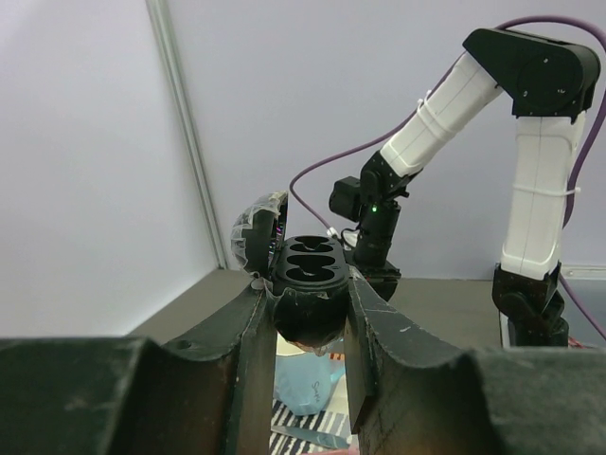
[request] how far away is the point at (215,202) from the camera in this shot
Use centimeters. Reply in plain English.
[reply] I'd say 104.2 centimeters.
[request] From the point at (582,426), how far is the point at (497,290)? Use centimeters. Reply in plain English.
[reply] Close to 51.1 centimeters.
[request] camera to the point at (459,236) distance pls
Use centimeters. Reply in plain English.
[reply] 80.5 centimeters, roughly.
